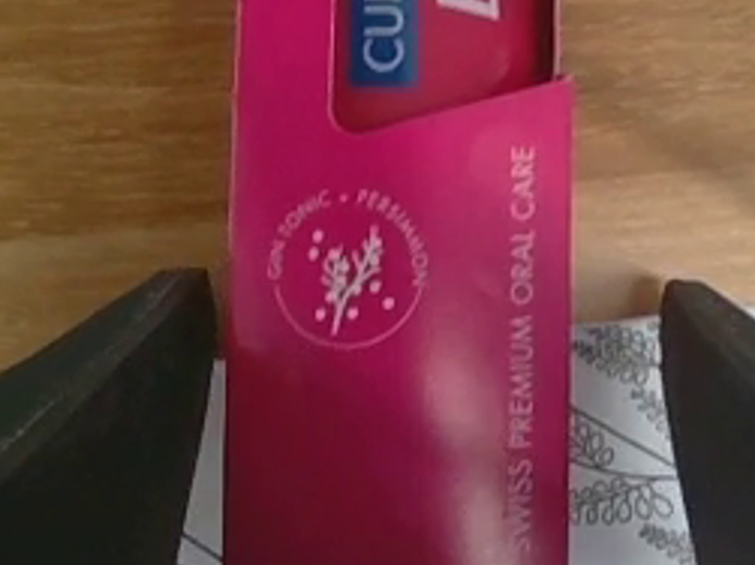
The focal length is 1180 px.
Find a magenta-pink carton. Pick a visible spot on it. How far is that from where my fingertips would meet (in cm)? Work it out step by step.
Where the fingertips would meet: at (431, 307), depth ≈ 14.9 cm
Magenta-pink carton: at (401, 34), depth ≈ 13.4 cm
Ahead = object depth - fingertip depth = 13.4 - 14.9 = -1.5 cm
Right of the fingertips ≈ -0.3 cm
Down from the fingertips ≈ -3.3 cm
Straight-line distance = √(ahead² + right² + down²) = √((-1.5)² + (-0.3)² + (-3.3)²) = 3.6 cm
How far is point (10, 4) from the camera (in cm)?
15.9
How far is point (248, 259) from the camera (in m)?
0.128
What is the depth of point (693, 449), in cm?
13.3
